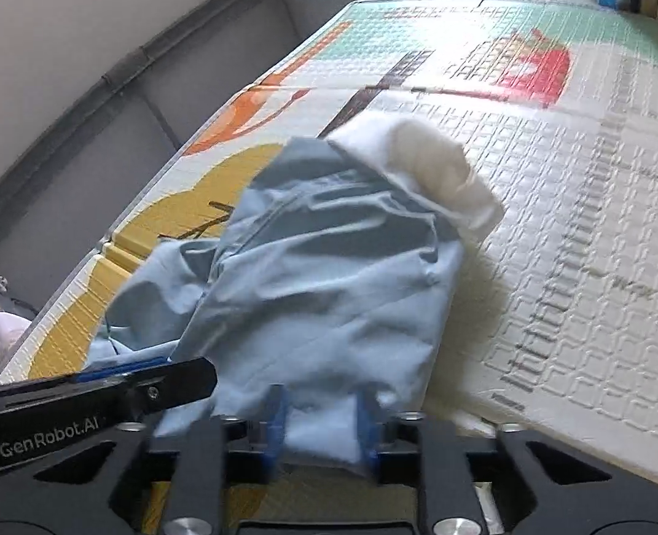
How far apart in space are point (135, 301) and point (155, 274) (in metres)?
0.020

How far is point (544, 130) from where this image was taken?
342 mm

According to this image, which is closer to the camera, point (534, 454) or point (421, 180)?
point (534, 454)

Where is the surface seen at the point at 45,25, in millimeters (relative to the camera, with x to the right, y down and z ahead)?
(-796, -698, 978)

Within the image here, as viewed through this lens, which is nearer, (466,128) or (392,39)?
(466,128)

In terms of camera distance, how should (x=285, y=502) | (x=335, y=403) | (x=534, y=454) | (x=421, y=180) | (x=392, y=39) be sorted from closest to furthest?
(x=534, y=454), (x=335, y=403), (x=285, y=502), (x=421, y=180), (x=392, y=39)

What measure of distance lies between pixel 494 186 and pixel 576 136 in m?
0.095

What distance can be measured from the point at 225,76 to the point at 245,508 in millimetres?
1585

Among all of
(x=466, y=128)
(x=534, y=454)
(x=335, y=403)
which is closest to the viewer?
(x=534, y=454)

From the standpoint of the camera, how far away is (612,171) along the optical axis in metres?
0.295

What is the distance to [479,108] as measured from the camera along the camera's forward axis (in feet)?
1.255

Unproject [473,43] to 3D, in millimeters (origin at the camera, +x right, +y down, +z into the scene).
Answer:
(172, -270, 483)

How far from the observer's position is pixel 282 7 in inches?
63.86

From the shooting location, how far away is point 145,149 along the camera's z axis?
136.8cm

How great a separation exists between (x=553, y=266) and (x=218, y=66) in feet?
5.017

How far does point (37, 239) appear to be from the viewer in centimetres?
113.9

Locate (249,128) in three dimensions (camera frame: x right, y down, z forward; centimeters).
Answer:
(-9.1, -16.1, 50.7)

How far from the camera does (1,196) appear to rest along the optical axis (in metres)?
1.014

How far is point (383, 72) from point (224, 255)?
0.354 meters

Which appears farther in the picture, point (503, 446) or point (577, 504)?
point (503, 446)

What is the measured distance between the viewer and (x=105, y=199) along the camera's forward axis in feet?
4.261

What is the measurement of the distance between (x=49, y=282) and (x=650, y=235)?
4.662 ft

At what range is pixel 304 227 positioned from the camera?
0.792ft
